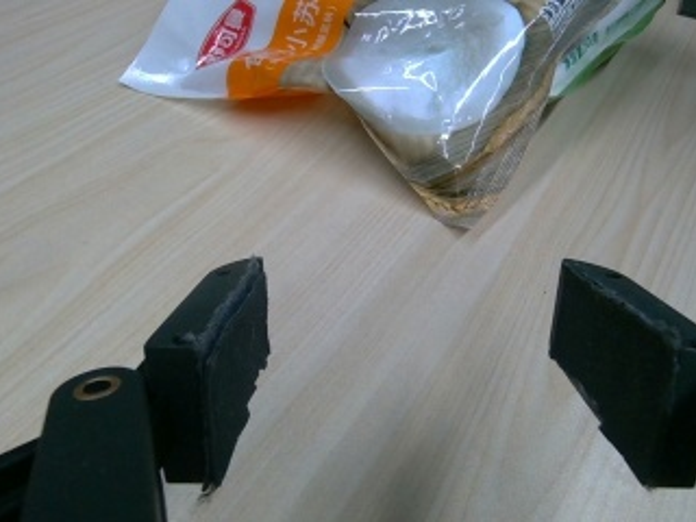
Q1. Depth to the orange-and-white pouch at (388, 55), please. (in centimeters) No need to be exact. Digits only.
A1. 20

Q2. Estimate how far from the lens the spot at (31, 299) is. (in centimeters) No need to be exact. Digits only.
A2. 17

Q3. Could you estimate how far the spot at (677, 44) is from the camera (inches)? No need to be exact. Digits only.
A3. 11

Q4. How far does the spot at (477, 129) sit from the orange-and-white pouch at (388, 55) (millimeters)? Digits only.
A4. 49

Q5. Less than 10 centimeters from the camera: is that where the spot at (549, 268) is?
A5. No

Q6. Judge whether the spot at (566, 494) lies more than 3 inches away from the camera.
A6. Yes

